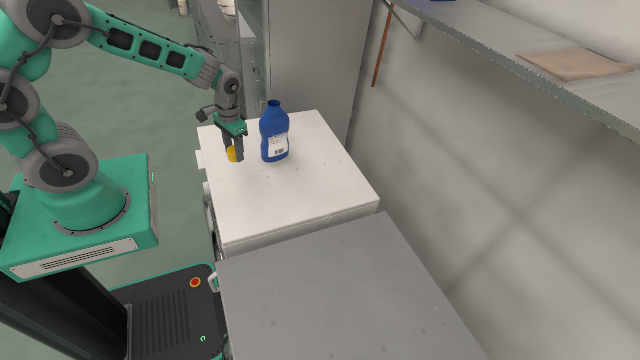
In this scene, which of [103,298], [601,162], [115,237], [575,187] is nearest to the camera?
[115,237]

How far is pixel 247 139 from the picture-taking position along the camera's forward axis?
3.945ft

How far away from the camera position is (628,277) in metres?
0.729

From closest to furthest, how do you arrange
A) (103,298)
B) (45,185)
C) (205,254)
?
(45,185), (103,298), (205,254)

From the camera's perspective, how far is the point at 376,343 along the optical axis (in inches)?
27.97

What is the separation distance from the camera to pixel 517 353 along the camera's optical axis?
1.089m

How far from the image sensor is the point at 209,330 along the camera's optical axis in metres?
1.235

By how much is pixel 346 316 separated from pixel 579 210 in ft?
2.281

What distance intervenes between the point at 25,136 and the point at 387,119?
4.432 feet

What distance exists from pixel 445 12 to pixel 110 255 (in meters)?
1.069

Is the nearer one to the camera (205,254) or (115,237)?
(115,237)

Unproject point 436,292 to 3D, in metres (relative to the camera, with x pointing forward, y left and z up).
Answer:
(0.816, -0.326, -0.315)

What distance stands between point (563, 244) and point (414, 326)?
517mm

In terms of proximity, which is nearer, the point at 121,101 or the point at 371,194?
the point at 371,194

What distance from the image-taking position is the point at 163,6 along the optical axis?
15.117ft

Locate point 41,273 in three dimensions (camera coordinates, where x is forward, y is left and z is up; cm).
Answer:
(65.9, 62.8, -21.1)

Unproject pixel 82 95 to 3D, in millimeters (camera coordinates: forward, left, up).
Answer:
(2750, 2237, 796)

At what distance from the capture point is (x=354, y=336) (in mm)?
717

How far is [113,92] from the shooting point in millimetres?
2832

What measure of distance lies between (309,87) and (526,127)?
1.009 metres

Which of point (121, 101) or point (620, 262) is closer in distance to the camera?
point (620, 262)

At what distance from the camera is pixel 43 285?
0.745 meters

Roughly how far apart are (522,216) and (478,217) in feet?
0.575
